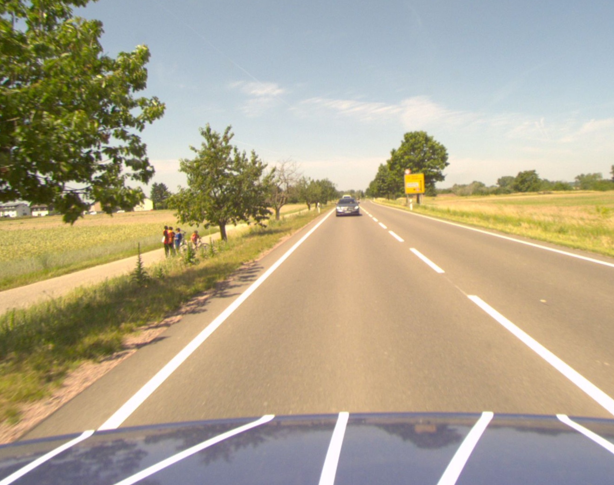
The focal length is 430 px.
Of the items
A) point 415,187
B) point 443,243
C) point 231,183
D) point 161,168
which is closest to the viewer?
point 161,168

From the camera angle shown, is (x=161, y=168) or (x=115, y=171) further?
(x=161, y=168)

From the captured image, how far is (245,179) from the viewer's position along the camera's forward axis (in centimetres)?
1882

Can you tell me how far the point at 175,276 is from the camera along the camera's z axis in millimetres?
11220

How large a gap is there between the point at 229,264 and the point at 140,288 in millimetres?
2761

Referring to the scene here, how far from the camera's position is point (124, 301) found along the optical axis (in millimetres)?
8355

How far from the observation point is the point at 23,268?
17.6 metres

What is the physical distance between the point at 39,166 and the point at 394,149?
53171mm

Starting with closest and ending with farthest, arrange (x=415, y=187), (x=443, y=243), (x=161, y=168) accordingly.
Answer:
(x=161, y=168) → (x=443, y=243) → (x=415, y=187)

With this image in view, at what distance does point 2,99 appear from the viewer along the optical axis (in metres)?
5.90

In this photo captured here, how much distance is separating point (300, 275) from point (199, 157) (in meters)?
12.9

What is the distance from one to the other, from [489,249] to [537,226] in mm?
7946

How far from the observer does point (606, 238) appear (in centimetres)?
1245

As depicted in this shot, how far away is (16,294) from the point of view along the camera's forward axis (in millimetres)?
15215

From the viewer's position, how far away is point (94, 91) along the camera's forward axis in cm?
586

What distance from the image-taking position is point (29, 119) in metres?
5.81

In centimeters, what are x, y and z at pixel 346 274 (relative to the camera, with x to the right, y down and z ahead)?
(89, 66, 925)

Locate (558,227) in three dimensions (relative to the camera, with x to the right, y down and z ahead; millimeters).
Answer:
(10618, -633, 17011)

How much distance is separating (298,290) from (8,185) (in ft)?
14.7

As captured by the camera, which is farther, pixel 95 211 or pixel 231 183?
pixel 231 183

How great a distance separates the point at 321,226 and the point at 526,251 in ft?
43.7

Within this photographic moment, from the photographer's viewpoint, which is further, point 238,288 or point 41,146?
point 238,288

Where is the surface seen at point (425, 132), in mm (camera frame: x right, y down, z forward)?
(16097, -14741, 54682)
